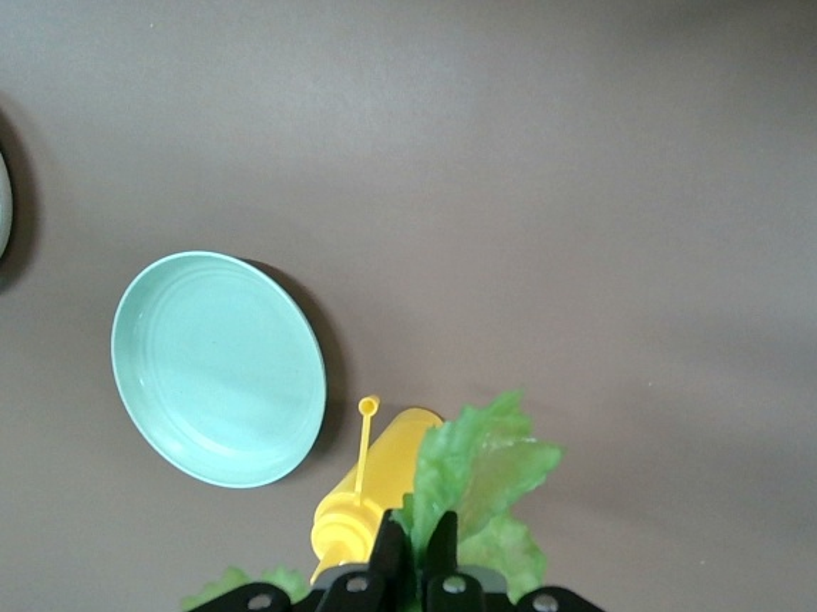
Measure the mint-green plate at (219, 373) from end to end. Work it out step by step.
Real span ~ 19.7 cm
Opposite edges: (164, 260), (274, 480)
Apparent span = sqrt((274 - 164)**2 + (480 - 260)**2) = 246 px
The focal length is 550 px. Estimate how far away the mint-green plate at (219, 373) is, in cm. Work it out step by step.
Depth = focal length * real span / apparent span = 550 * 19.7 / 246 = 44.0 cm
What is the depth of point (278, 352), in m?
0.45
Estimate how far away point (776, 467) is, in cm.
37.4
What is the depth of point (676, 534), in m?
0.40
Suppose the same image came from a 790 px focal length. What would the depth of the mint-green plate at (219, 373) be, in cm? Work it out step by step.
Depth = focal length * real span / apparent span = 790 * 19.7 / 246 = 63.3 cm
